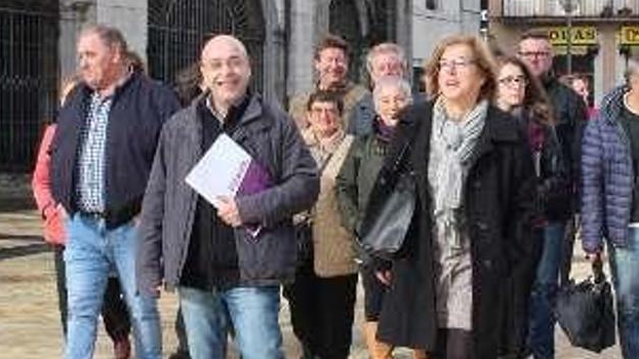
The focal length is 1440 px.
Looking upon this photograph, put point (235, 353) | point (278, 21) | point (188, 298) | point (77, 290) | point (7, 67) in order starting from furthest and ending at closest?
point (278, 21)
point (7, 67)
point (235, 353)
point (77, 290)
point (188, 298)

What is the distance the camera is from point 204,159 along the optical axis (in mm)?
5945

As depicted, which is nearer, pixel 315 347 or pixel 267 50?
pixel 315 347

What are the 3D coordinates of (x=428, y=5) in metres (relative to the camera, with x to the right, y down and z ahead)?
(2.89, -4.63, 38.35)

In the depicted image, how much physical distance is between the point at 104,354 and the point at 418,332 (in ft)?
13.8

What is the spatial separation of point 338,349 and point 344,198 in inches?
43.2

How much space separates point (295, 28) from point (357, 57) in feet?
14.8

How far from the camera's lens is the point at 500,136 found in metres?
5.75

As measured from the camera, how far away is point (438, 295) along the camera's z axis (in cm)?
573

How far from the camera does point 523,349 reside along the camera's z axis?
633cm

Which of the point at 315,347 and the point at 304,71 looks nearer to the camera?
the point at 315,347

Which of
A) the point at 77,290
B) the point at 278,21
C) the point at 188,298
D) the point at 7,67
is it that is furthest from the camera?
the point at 278,21

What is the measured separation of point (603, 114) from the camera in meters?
7.98

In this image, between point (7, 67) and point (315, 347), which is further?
point (7, 67)

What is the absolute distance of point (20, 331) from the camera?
10.3 metres

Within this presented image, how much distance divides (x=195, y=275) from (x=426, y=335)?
1021 millimetres

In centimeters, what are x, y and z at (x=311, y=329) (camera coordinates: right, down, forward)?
(-5, 91, 873)

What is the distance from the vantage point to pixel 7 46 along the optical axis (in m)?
23.6

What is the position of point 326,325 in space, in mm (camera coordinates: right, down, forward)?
(42, 862, 8518)

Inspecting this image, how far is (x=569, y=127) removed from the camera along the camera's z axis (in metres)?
8.50

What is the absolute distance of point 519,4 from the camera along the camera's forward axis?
56.3m

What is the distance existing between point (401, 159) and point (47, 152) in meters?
3.25

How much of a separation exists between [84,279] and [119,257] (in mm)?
213
